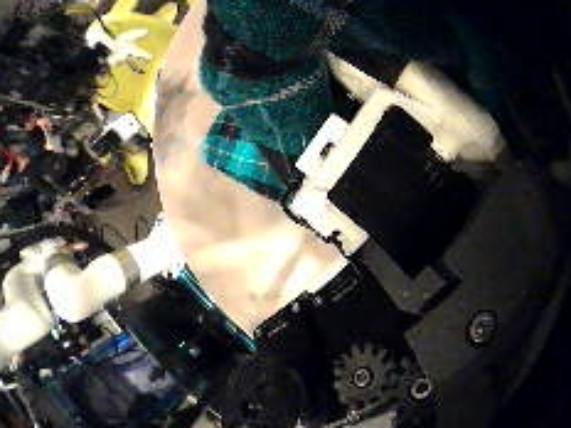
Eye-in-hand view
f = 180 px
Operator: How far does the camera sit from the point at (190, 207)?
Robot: The camera is 12.4 inches from the point at (190, 207).
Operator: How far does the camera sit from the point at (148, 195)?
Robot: The camera is 55.6 inches from the point at (148, 195).
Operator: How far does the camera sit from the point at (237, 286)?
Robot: The camera is 12.9 inches from the point at (237, 286).
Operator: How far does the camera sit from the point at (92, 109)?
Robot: The camera is 4.3 inches from the point at (92, 109).
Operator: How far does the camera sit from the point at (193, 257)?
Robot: The camera is 13.5 inches from the point at (193, 257).
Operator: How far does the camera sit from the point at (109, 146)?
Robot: The camera is 5.7 inches from the point at (109, 146).
